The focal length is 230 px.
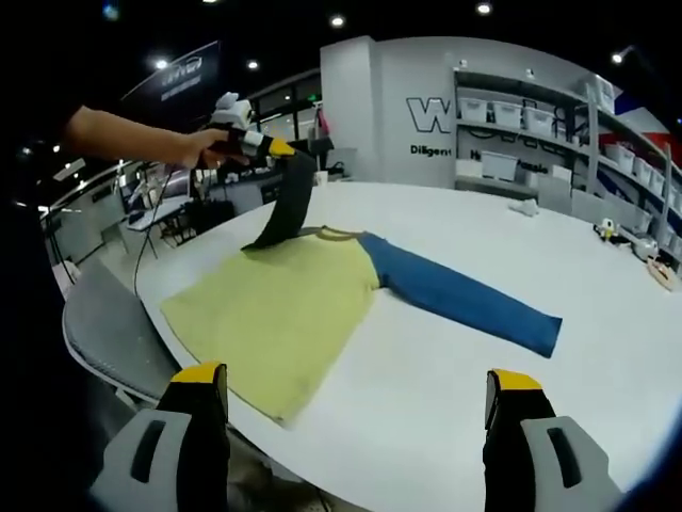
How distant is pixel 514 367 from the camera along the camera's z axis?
194 mm

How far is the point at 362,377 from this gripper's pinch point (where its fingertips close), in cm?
10.8

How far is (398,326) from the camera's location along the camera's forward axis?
278 millimetres

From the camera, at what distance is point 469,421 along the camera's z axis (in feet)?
0.504

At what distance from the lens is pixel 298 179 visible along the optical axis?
15.68 inches

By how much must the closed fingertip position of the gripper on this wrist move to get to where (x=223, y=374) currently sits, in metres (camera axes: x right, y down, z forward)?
(-0.077, -0.001, -0.037)

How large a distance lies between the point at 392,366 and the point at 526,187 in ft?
7.378

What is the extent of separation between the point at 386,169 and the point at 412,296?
2.710 metres

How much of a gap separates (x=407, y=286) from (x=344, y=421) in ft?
0.734

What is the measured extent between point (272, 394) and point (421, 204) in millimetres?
753

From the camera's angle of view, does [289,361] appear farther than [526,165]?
No

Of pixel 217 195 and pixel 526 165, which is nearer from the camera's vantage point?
pixel 526 165

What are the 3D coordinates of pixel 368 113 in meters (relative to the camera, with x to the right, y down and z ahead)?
(0.172, -1.788, 2.195)

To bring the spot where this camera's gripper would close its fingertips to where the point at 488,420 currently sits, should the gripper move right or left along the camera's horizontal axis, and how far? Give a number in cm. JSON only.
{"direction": "right", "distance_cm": 4.8}

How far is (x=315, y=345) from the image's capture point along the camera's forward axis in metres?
0.259

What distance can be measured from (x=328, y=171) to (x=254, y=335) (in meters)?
2.434

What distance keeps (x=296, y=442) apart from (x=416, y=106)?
2.974 m

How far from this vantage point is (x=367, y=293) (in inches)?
13.27

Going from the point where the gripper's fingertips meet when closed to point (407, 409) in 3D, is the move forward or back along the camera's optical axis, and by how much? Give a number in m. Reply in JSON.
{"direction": "forward", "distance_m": 0.051}

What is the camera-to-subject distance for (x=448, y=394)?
0.610 feet

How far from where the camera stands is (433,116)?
2.107 metres

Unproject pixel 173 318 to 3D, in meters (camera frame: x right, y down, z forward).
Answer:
(-0.319, 0.092, 0.298)

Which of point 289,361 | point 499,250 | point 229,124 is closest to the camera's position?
point 289,361

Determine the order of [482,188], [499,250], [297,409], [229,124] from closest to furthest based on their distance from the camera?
[297,409] → [229,124] → [499,250] → [482,188]

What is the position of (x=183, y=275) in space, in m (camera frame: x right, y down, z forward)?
(-0.408, 0.022, 0.430)

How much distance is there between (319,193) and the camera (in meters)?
1.030

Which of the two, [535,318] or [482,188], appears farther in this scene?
[482,188]
